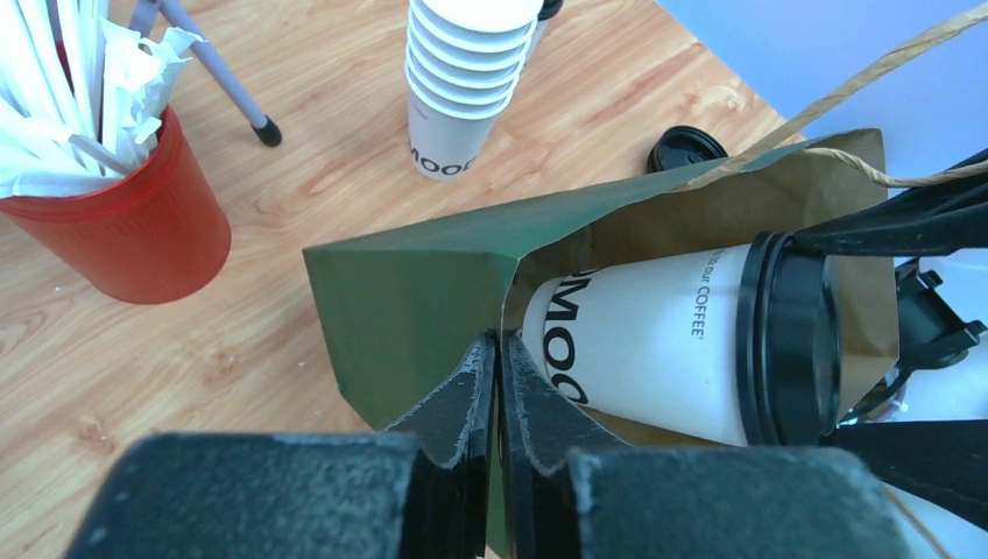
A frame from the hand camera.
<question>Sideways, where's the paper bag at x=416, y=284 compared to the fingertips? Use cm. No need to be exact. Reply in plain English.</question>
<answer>The TCP must translate sideways to align with the paper bag at x=416, y=284, by 3 cm left.</answer>
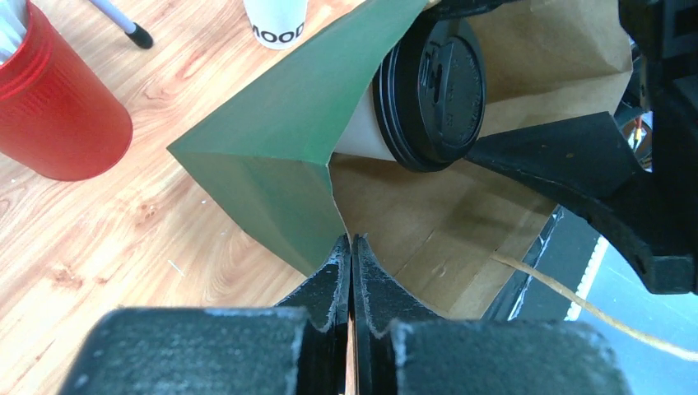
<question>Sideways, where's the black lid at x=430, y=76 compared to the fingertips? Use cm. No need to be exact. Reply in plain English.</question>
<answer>The TCP must translate sideways to align with the black lid at x=430, y=76, by 4 cm right.</answer>
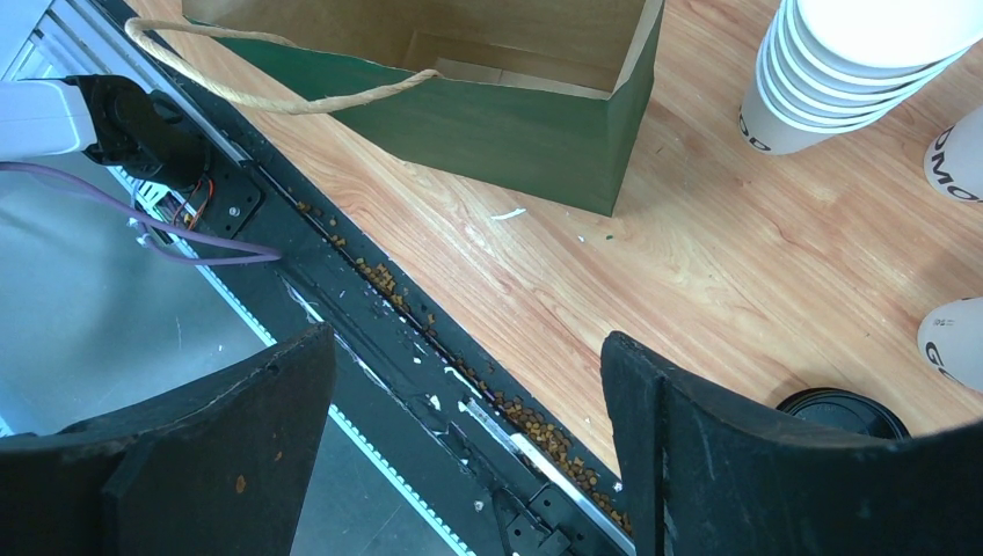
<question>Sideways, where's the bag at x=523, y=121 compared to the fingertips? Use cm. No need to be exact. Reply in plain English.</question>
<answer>The TCP must translate sideways to align with the bag at x=523, y=121, by 2 cm right.</answer>
